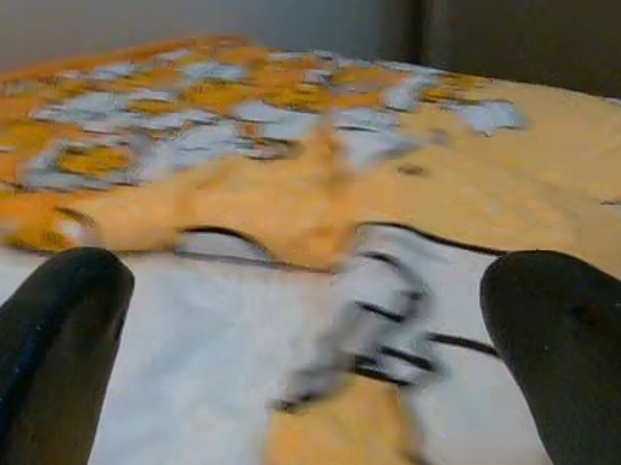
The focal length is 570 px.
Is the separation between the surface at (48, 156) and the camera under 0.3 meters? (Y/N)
N
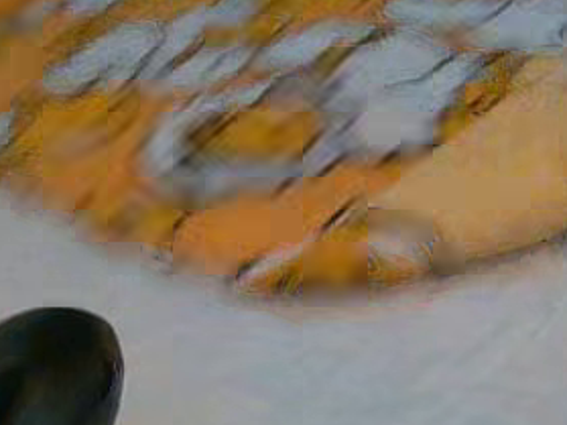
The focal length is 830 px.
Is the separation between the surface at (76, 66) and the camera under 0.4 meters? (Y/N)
N
